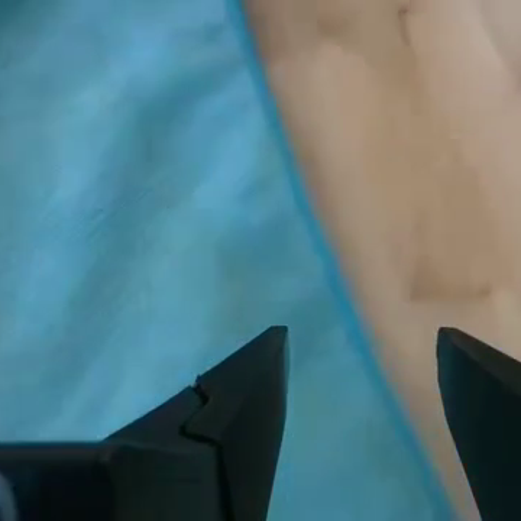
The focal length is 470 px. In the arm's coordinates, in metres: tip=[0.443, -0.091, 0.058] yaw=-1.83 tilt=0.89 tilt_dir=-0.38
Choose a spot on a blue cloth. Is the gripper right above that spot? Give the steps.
Blue cloth: at (90, 243)
Going straight down, the gripper lands at: (333, 395)
Error right in the image ≈ -0.082 m
Error up in the image ≈ 0.045 m
Image right, in the arm's axes = (cos(yaw), sin(yaw)) = (cos(-1.83), sin(-1.83)) = (-0.256, -0.967)
Image up, in the arm's axes = (-sin(yaw), cos(yaw)) = (0.967, -0.256)
Move = error right × image right + error up × image up = -0.082 × (-0.256, -0.967) + 0.045 × (0.967, -0.256) = (0.065, 0.068) m
Goal = tip + move = (0.443, -0.091) + (0.065, 0.068) = (0.508, -0.023) m
Distance to move = √(0.065² + 0.068²) = 0.094 m
Lined up (within 0.02 m)? 0.094 ≥ 0.02, so no
